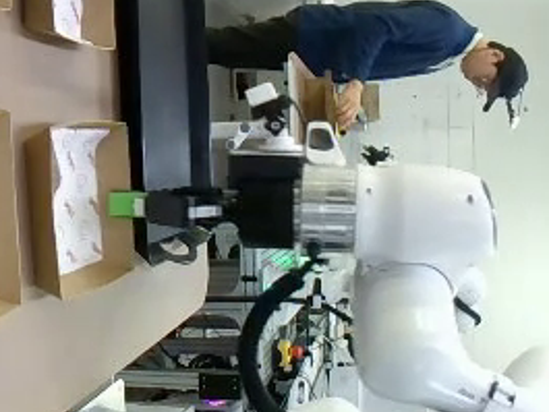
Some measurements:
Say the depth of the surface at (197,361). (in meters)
2.638 m or so.
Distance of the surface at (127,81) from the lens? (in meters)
Depth: 0.813 m.
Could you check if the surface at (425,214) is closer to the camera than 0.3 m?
no
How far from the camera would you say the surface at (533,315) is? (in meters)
Roughly 4.878 m.
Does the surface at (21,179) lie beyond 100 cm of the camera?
no
